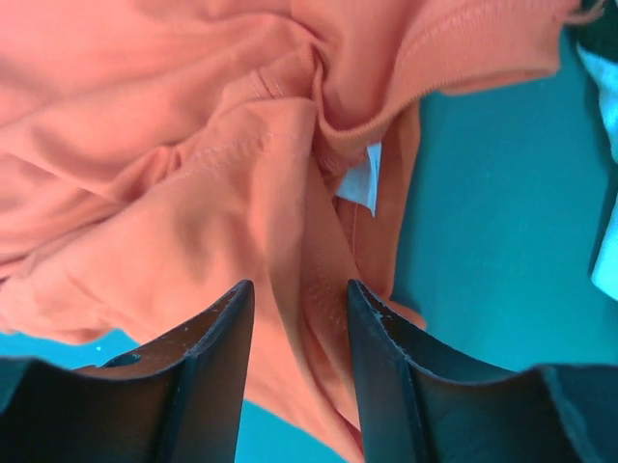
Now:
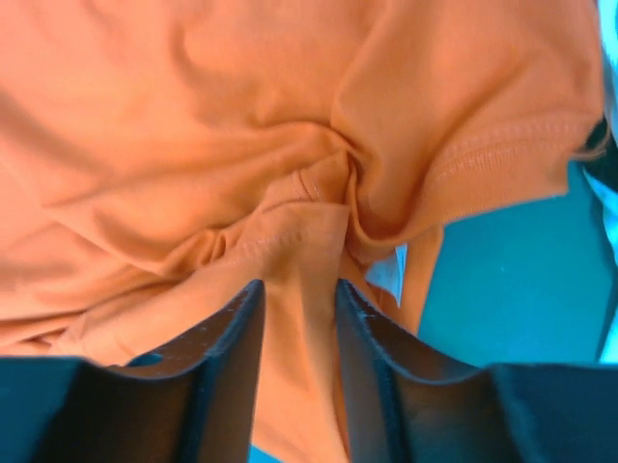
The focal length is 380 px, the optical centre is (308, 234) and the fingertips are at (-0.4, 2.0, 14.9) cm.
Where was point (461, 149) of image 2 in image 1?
[434, 13]
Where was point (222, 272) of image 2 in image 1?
[175, 186]
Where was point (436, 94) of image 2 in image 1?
out of view
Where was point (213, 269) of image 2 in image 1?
[166, 184]
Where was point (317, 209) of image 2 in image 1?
[279, 107]
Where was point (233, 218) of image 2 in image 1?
[188, 131]
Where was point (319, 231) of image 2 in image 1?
[282, 134]
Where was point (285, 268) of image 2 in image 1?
[246, 182]
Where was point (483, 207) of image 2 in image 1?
[461, 76]
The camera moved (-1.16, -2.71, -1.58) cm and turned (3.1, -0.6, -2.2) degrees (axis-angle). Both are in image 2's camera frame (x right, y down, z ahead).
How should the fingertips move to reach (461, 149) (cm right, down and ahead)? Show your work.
In image 1: (434, 13)
Lens distortion: small
With the camera's turn undone = (434, 13) rotated by (-3.1, 0.6, 2.2) degrees = (443, 44)
Disparity in y = 44 - 149 = -105 px
Pixels from centre = 44 - 234 = -190 px
Depth = (focal length * move down - pixels from centre * move ahead) / disparity = (380 * (-2.71) - (-190) * (-1.58)) / (-105) = (-1029.8 - 300.2) / (-105) = -1330 / (-105) = 12.7 cm
Right of the camera = (x - centre x) * depth / focal length = (461 - 308) * 12.7 / 380 = 5.1 cm
Down from the camera = (y - centre y) * depth / focal length = (149 - 234) * 12.7 / 380 = -2.8 cm
From the fingertips = (right, down, depth) - fingertips = (5.1, -2.8, 12.7) - (-0.4, 2.0, 14.9) = (5.5, -4.8, -2.2) cm
Between the fingers? no
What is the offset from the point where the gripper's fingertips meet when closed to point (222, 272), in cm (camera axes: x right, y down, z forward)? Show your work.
In image 1: (175, 186)
Lens distortion: small
With the camera's turn undone = (175, 186) rotated by (-3.1, 0.6, 2.2) degrees = (182, 202)
Disparity in y = 202 - 272 = -70 px
Pixels from centre = 202 - 234 = -32 px
Depth = (focal length * move down - pixels from centre * move ahead) / disparity = (380 * (-2.71) - (-32) * (-1.58)) / (-70) = (-1029.8 - 50.56) / (-70) = -1080.36 / (-70) = 15.4 cm
Right of the camera = (x - centre x) * depth / focal length = (222 - 308) * 15.4 / 380 = -3.5 cm
Down from the camera = (y - centre y) * depth / focal length = (272 - 234) * 15.4 / 380 = 1.5 cm
From the fingertips = (right, down, depth) - fingertips = (-3.5, 1.5, 15.4) - (-0.4, 2.0, 14.9) = (-3.1, -0.5, 0.5) cm
Between the fingers? maybe
